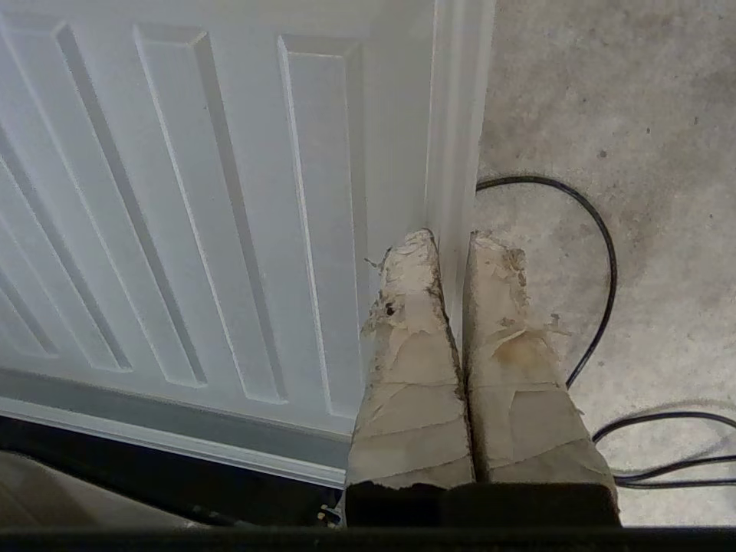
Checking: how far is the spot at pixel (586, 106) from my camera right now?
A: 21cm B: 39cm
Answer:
B: 39cm
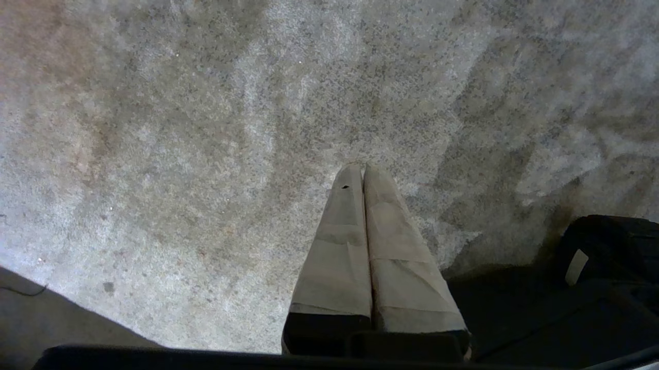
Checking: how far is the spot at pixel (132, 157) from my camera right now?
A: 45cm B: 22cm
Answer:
A: 45cm
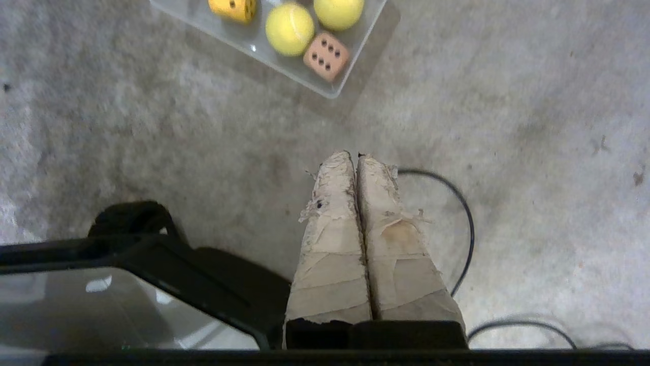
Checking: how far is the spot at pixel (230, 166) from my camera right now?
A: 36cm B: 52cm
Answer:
B: 52cm
